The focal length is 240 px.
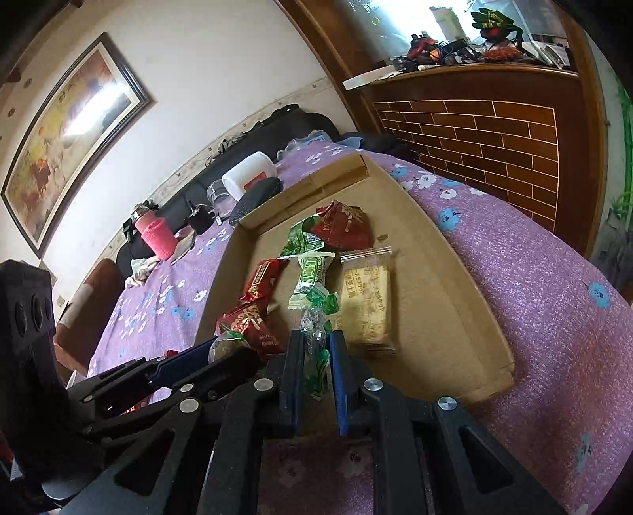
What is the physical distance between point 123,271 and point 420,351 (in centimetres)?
201.0

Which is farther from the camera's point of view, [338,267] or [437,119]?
[437,119]

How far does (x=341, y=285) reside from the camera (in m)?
0.196

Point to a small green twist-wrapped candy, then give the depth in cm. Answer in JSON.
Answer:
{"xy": [317, 317], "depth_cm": 13.2}

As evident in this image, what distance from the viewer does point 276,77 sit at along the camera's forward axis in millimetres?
1310

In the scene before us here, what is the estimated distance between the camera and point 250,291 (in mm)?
233

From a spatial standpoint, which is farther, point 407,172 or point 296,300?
point 407,172

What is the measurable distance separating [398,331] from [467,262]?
7.2 cm

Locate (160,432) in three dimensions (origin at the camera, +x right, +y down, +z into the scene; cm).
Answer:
(-4.7, 5.0, 5.2)

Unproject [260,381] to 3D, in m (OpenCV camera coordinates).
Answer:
(-0.019, 0.039, 0.080)

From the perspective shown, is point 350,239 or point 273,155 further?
point 273,155

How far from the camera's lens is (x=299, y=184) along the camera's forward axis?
1.040 feet

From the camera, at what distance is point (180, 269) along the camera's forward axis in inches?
18.26

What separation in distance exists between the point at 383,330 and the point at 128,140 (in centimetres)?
201.6

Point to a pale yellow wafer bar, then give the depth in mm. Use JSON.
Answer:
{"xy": [370, 303], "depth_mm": 158}

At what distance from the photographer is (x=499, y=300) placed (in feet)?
0.388

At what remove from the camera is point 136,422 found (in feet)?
0.220

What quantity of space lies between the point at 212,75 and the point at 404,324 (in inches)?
74.88

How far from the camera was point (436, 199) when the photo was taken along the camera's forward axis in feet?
0.655
